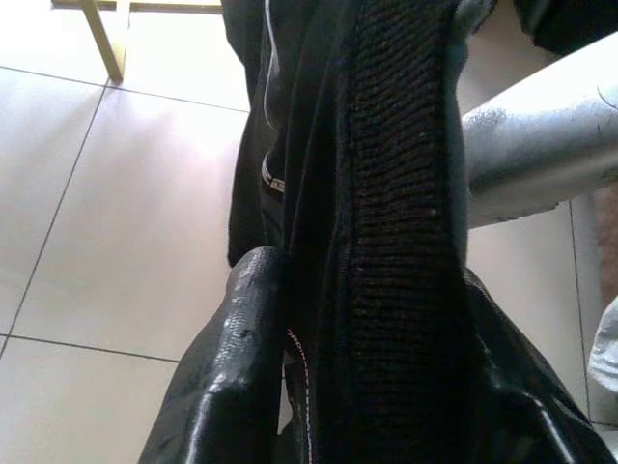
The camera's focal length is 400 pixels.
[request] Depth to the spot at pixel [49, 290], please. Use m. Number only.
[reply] 0.768
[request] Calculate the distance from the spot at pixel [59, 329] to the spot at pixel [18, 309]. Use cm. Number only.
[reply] 8.7
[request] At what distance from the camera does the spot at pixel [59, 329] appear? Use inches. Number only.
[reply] 29.5
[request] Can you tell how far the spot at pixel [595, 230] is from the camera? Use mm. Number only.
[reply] 963
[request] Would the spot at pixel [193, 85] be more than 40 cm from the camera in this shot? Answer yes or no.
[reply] yes
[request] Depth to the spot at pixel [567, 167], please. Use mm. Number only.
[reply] 247
